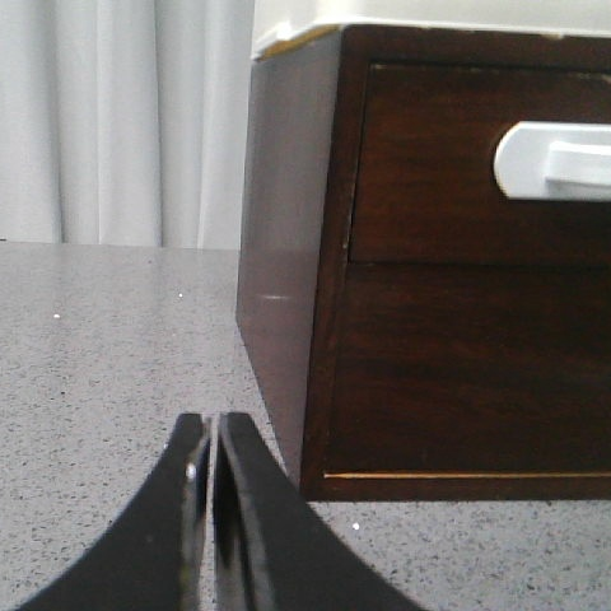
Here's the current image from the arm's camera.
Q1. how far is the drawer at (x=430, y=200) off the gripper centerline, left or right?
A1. Right: 9.3 centimeters

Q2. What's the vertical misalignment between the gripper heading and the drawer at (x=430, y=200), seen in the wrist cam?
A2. Up: 1.0 centimeters

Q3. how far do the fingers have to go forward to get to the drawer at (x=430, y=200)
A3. 16.1 centimeters

